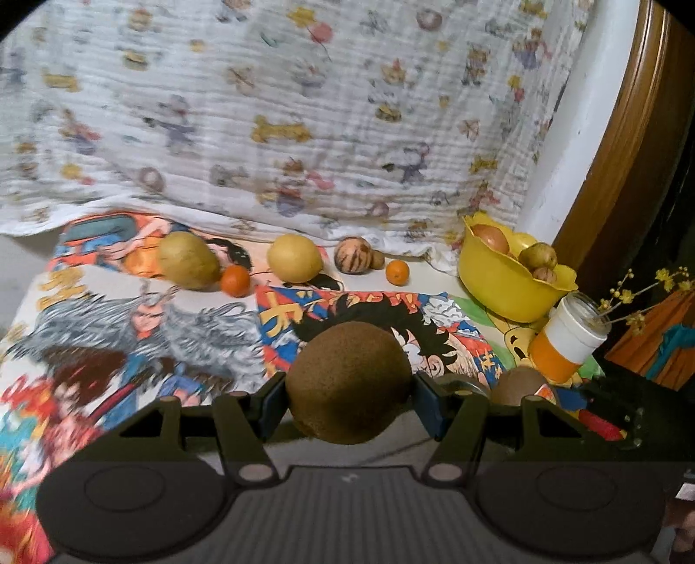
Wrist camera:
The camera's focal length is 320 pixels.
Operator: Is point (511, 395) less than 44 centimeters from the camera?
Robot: Yes
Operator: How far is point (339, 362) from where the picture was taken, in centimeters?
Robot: 12.2
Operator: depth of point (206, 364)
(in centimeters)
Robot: 24.0
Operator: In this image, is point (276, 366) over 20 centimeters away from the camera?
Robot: Yes
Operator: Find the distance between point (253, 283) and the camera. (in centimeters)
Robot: 35.0
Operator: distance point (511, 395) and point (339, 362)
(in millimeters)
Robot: 134
